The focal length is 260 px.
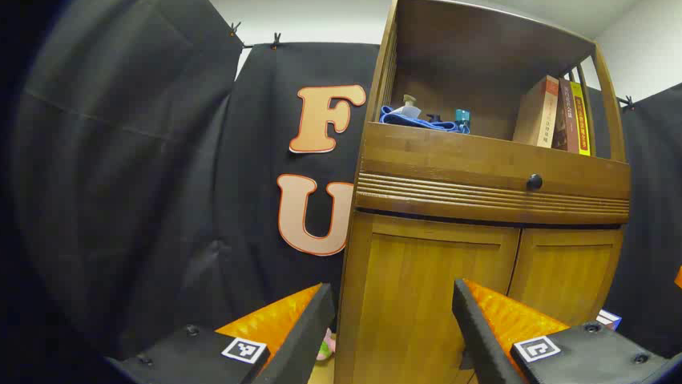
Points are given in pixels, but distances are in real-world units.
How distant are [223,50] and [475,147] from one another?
1.135 m

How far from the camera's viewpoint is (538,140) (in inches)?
18.60

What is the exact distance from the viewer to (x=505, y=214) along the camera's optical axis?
344 millimetres

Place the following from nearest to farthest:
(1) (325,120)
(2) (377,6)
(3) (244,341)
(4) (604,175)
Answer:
(3) (244,341) → (4) (604,175) → (1) (325,120) → (2) (377,6)

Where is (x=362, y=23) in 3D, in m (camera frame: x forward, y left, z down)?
(1.263, -0.079, -1.170)

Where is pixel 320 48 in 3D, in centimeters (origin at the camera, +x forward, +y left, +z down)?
(105.2, 12.9, -76.9)

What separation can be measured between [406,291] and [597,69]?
0.832 metres

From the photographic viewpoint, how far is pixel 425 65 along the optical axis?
2.480 ft

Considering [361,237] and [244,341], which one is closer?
[244,341]

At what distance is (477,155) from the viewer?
36.3 centimetres

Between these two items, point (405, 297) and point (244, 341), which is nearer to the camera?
point (244, 341)

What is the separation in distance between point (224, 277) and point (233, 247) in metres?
0.157

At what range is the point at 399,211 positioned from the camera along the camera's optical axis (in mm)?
380

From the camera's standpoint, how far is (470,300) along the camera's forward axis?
11.8cm

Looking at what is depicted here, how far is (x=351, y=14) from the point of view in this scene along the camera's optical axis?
1.330 metres

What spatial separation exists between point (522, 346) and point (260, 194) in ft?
3.337

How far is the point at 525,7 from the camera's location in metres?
1.245

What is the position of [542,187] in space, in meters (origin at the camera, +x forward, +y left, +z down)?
(0.332, -0.334, -0.001)

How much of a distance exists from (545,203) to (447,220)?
18.0 cm

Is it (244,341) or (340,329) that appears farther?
(340,329)

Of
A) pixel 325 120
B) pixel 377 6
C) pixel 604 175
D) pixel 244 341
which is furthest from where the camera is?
pixel 377 6

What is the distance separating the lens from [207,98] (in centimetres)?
88.6

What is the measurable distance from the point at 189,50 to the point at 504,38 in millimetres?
1097
